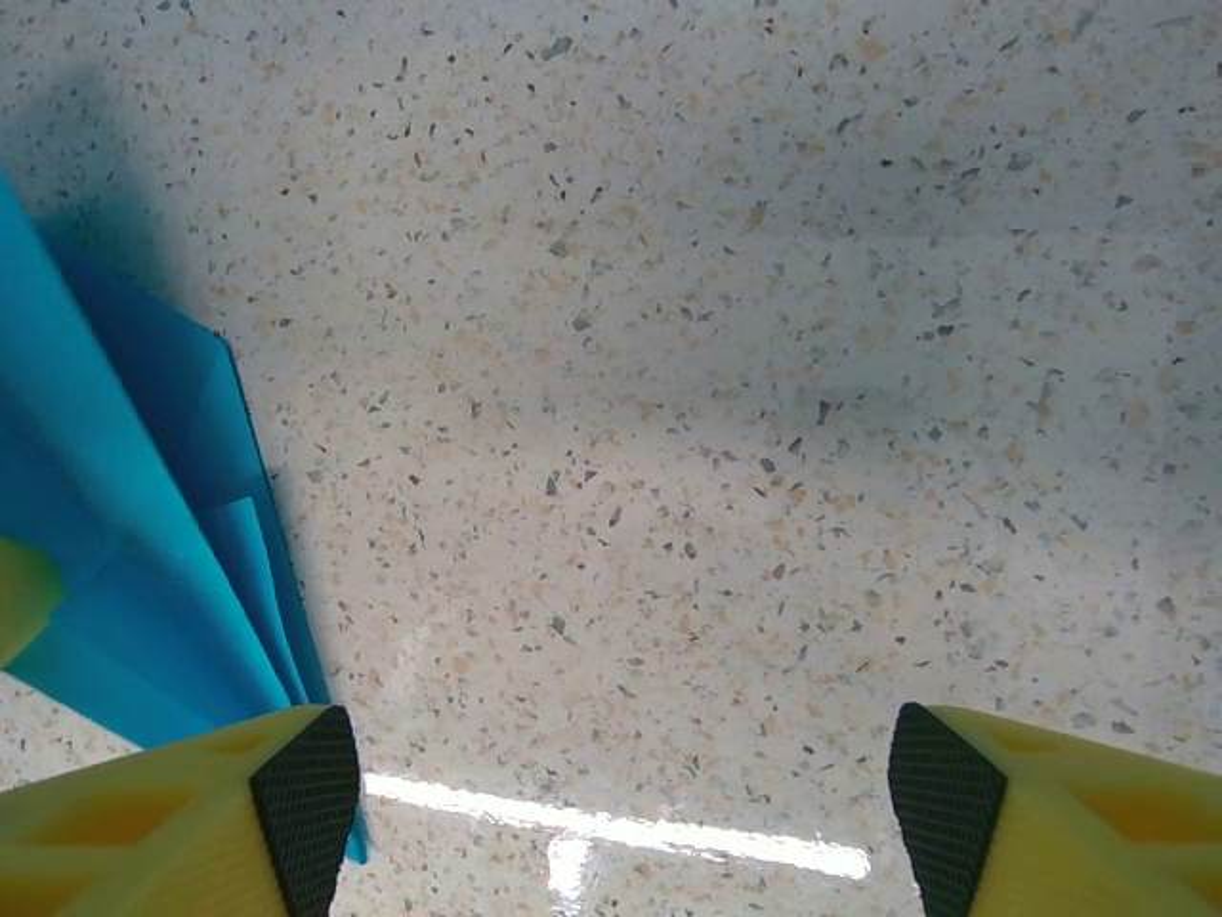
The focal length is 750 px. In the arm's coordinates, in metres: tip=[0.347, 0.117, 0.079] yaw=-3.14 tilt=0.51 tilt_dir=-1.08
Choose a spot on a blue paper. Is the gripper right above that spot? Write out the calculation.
Blue paper: pixel (134, 574)
Spot straight below the gripper: (706, 623)
Gap right in the image ≈ -0.149 m
Gap up in the image ≈ 0.006 m
Image right, in the arm's axes = (cos(yaw), sin(yaw)) = (cos(-3.14), sin(-3.14)) = (-1.000, -0.002)
Image up, in the arm's axes = (-sin(yaw), cos(yaw)) = (0.002, -1.000)
Move = gap right × image right + gap up × image up = -0.149 × (-1.000, -0.002) + 0.006 × (0.002, -1.000) = (0.149, -0.006) m
Target = tip + move = (0.347, 0.117) + (0.149, -0.006) = (0.496, 0.111) m
Length of the move = √(0.149² + (-0.006)²) = 0.149 m
Lined up (within 0.02 m)? 0.149 ≥ 0.02, so no
